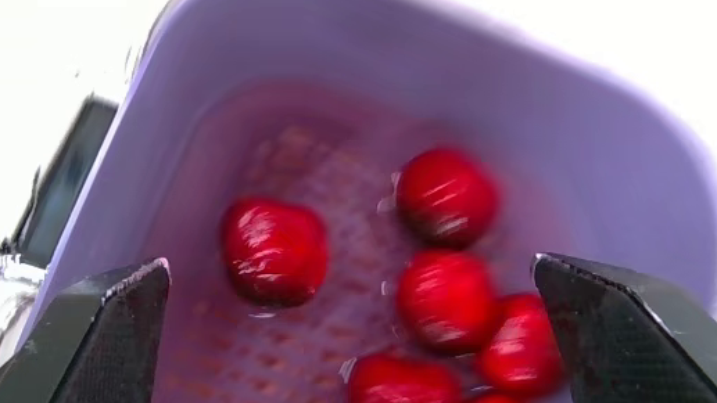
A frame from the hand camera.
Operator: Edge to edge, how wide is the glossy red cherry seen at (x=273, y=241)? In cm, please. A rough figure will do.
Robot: 3 centimeters
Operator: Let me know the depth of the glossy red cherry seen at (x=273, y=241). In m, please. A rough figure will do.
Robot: 0.15 meters
